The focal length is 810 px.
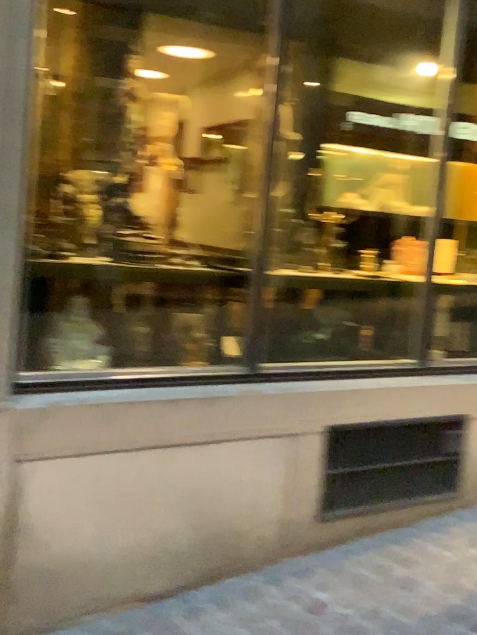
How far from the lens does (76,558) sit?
2.27 m

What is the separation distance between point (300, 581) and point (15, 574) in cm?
89

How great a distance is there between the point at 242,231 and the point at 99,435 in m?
0.76

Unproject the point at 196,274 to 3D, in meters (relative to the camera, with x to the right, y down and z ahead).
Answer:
(-0.13, -0.14, 2.59)

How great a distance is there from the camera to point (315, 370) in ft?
9.18

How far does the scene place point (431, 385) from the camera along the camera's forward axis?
9.44ft

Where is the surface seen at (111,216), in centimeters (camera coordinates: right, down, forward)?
(-42, -34, 271)

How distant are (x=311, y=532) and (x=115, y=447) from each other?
79 centimetres

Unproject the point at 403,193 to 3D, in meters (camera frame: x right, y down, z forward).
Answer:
(0.67, -0.51, 3.28)

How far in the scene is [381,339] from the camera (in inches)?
124

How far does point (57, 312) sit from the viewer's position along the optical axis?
7.35 ft

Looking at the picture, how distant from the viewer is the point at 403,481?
2876 mm

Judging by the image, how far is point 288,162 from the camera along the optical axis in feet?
9.66

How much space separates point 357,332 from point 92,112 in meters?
1.27

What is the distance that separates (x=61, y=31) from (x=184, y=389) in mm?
1046

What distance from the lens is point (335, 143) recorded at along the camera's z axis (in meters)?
3.11

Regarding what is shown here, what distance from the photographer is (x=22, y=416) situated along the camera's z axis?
211 centimetres

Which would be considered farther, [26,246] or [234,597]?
[234,597]

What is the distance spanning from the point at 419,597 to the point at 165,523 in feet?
2.67
